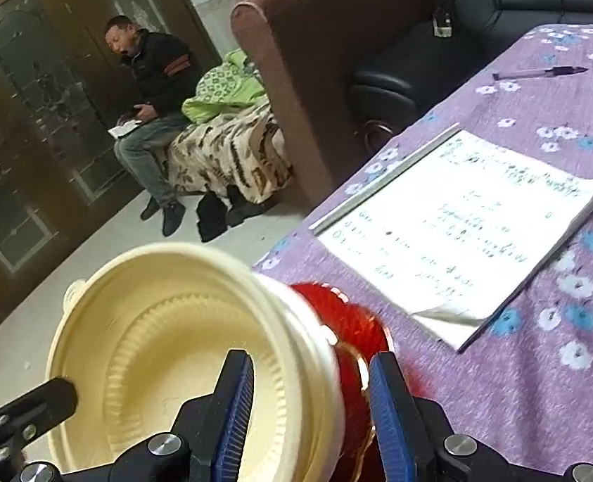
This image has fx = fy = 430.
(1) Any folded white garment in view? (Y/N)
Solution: N
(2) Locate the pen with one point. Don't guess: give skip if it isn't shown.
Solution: [538, 74]
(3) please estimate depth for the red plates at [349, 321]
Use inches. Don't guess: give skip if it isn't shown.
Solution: 9.5 inches
